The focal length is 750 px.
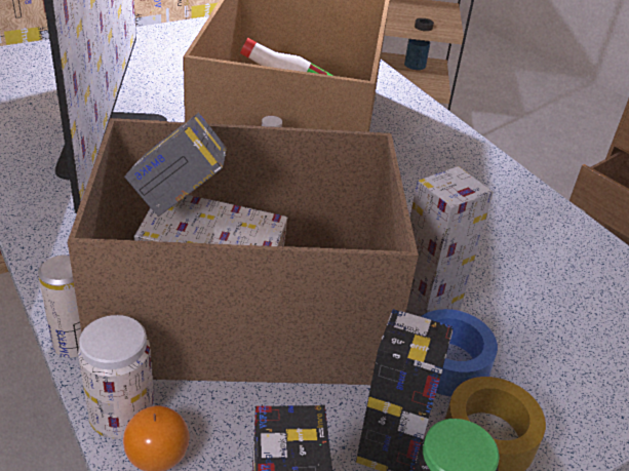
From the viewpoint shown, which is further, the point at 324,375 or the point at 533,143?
the point at 533,143

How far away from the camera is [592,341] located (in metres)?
1.064

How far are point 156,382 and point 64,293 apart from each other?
160mm

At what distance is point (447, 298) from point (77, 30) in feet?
2.037

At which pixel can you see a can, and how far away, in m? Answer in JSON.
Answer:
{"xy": [61, 305], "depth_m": 0.900}

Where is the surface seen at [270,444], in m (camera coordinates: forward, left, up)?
(0.650, 0.038, -0.180)

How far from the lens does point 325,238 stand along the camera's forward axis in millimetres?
1141

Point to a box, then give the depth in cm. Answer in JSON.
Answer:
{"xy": [402, 392], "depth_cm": 78.0}

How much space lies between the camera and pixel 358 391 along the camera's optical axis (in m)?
0.959

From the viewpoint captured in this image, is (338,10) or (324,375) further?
(338,10)

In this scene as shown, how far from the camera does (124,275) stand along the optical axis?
0.836 metres

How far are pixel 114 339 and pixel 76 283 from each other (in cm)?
8.1

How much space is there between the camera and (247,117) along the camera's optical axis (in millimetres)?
1214

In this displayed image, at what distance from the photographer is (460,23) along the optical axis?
2406 millimetres

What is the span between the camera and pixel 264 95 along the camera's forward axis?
46.68 inches

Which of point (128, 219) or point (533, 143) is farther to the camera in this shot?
point (533, 143)

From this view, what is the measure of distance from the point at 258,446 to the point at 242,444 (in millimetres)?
246

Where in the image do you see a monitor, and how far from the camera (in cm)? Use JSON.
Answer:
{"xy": [88, 70], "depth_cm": 109.4}

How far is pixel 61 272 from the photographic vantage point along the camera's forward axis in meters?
0.890

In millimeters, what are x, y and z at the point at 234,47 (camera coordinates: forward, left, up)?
(1509, 160, 376)
